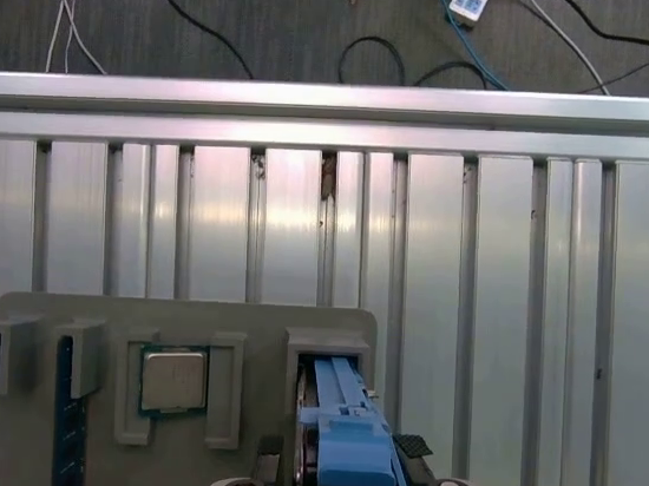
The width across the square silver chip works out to 3.2 centimeters.
